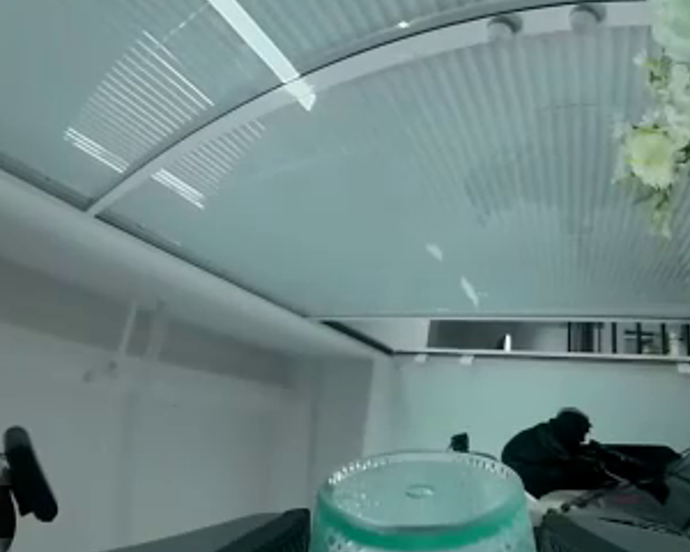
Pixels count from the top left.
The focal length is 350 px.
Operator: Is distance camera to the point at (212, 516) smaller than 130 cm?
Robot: No.
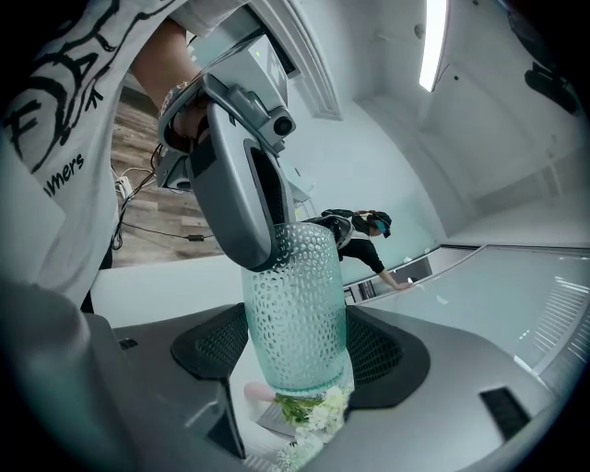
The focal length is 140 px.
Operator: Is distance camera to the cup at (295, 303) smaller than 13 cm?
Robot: Yes.
